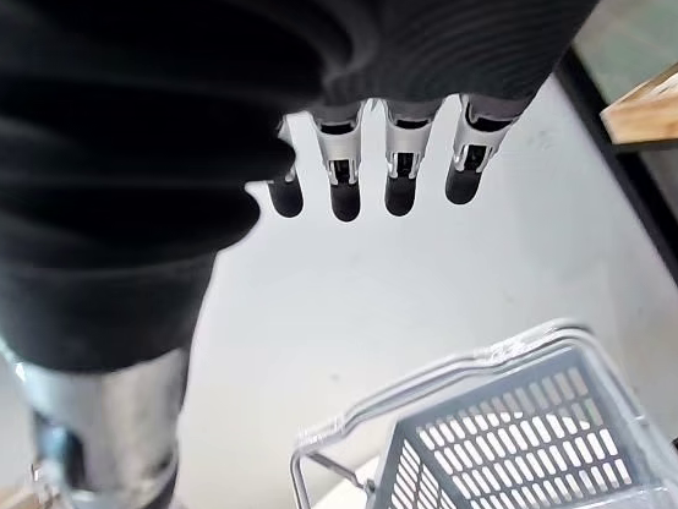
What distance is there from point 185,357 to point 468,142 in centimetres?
11.7

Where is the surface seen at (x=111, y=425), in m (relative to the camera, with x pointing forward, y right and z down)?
(0.072, -0.045, 0.034)

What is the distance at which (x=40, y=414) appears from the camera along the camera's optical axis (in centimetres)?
7.0

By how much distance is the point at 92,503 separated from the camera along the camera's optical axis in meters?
0.078

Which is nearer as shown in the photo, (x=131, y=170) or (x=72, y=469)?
(x=131, y=170)

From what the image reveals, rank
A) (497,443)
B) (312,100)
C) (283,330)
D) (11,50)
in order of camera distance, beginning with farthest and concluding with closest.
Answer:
(283,330) → (497,443) → (312,100) → (11,50)

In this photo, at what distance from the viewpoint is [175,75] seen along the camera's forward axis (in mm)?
49

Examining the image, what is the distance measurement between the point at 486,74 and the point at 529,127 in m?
0.889

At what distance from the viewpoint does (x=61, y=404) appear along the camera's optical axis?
0.068 metres

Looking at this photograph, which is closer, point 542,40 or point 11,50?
point 11,50

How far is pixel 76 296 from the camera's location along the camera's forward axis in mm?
58

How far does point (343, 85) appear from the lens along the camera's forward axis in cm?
7.8

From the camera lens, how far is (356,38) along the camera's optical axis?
0.062 metres

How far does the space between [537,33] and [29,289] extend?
0.096m

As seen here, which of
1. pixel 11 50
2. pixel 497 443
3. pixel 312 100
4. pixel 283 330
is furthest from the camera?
pixel 283 330

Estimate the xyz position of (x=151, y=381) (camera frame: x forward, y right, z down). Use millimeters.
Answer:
(71, -37, 25)

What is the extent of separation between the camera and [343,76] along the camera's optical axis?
0.074 metres

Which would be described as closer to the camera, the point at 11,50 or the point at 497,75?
the point at 11,50

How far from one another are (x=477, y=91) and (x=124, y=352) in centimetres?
8.9

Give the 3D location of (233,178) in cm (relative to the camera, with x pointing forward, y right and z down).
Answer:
(6.0, -1.7, -1.2)

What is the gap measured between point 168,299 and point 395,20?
6.1 centimetres

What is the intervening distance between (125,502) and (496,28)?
122 mm

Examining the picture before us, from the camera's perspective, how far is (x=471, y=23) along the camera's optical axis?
0.212ft
